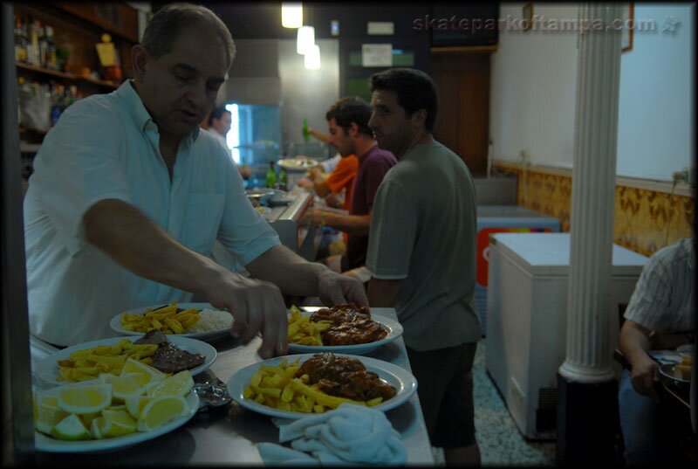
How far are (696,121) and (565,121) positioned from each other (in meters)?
4.58

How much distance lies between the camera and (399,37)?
7758 millimetres

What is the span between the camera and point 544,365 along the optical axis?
312 cm

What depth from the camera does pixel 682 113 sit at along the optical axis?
287 cm

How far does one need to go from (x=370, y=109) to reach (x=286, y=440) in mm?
3575

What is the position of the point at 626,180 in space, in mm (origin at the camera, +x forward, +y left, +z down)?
(3453, -1500, -292)

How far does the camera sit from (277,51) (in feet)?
25.1

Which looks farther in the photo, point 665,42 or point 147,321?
point 665,42

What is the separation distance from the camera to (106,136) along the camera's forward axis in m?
1.49

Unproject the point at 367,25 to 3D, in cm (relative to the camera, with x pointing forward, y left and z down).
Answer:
(766, -22, -250)

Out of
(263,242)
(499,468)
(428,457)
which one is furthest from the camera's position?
(263,242)

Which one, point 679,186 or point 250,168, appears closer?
point 679,186

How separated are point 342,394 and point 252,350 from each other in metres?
0.40

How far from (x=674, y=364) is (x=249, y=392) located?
1.70 metres

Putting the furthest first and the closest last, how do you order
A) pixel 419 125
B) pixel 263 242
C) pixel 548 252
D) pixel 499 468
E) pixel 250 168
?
pixel 250 168 → pixel 548 252 → pixel 419 125 → pixel 263 242 → pixel 499 468

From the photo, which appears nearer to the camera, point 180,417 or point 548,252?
point 180,417

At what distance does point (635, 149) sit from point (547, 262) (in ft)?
2.85

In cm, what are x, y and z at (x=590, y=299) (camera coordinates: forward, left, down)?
(277, -105, 28)

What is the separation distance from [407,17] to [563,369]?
5.92 m

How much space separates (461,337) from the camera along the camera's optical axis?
2.38 meters

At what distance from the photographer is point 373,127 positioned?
2.77m

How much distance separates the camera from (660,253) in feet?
7.89

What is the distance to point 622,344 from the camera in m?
2.42
